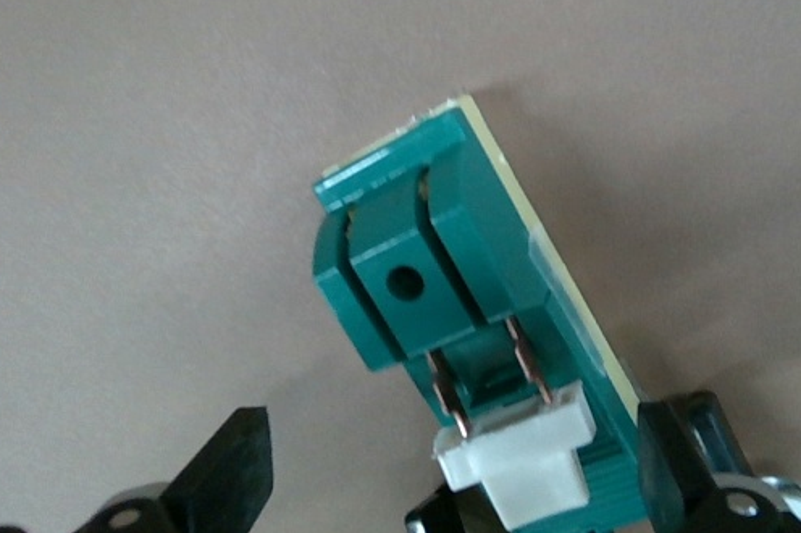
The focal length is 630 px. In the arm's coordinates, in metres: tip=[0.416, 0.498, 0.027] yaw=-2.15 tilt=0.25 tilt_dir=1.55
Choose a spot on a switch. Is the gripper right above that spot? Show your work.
Switch: pixel (462, 301)
Spot straight below the gripper: (455, 415)
Offset right in the picture ~ 0.007 m
Offset up in the picture ~ 0.040 m
Picture right, in the arm's axes = (cos(yaw), sin(yaw)) = (cos(-2.15), sin(-2.15)) = (-0.547, -0.837)
Picture up, in the arm's axes = (-sin(yaw), cos(yaw)) = (0.837, -0.547)
Move = offset right * picture right + offset up * picture up = 0.007 * (-0.547, -0.837) + 0.040 * (0.837, -0.547) = (0.030, -0.028) m
Target = tip + move = (0.416, 0.498) + (0.030, -0.028) = (0.446, 0.470) m
Length of the move = sqrt(0.030**2 + (-0.028)**2) = 0.041 m
Lined up (within 0.02 m)? 0.041 >= 0.02, so no
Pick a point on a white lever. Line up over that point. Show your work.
White lever: pixel (520, 461)
Spot straight below the gripper: (455, 415)
Offset right in the picture ~ 0.020 m
Offset up in the picture ~ -0.003 m
Picture right, in the arm's axes = (cos(yaw), sin(yaw)) = (cos(-2.15), sin(-2.15)) = (-0.547, -0.837)
Picture up, in the arm's axes = (-sin(yaw), cos(yaw)) = (0.837, -0.547)
Move = offset right * picture right + offset up * picture up = 0.020 * (-0.547, -0.837) + (-0.003) * (0.837, -0.547) = (-0.013, -0.015) m
Target = tip + move = (0.416, 0.498) + (-0.013, -0.015) = (0.403, 0.483) m
Length of the move = sqrt((-0.013)**2 + (-0.015)**2) = 0.01985 m
Lined up before moving (within 0.02 m)? 0.01985 < 0.02, so yes
